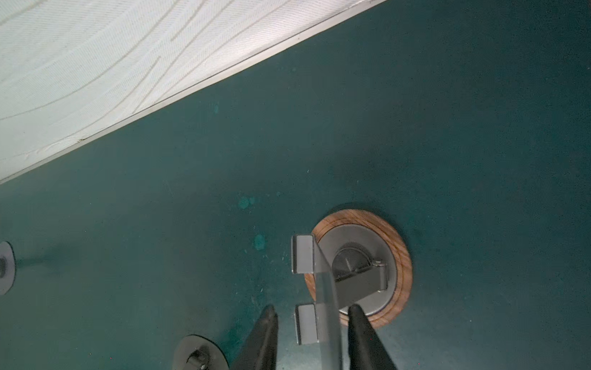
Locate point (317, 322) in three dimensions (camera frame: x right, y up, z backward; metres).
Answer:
(0.015, -0.084, -0.159)

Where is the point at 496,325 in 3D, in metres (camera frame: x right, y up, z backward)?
(0.144, -0.094, -0.165)

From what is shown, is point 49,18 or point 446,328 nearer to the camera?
point 446,328

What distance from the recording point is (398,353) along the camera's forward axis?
19.3 centimetres

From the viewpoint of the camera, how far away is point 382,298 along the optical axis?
0.190 m

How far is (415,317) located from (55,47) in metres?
0.392

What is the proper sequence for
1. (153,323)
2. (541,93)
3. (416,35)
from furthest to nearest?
(153,323), (416,35), (541,93)

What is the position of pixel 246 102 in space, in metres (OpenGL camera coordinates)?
(-0.053, 0.086, -0.270)

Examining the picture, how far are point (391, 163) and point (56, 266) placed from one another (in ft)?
1.773

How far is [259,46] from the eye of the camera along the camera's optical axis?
0.855 feet

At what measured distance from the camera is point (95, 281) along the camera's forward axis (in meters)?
0.373

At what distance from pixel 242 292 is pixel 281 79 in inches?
8.37

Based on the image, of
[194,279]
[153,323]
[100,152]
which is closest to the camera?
[194,279]

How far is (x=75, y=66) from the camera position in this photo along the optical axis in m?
0.265

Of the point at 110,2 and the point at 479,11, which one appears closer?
the point at 479,11

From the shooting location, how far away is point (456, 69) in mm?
182

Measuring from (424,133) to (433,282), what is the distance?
0.111m

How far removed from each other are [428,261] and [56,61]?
1.287 feet

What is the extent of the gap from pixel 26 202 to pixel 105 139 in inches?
10.08

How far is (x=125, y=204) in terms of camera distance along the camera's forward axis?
352 millimetres

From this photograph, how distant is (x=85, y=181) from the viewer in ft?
1.303

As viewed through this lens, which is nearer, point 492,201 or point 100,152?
point 492,201

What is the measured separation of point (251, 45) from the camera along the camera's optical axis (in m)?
0.261
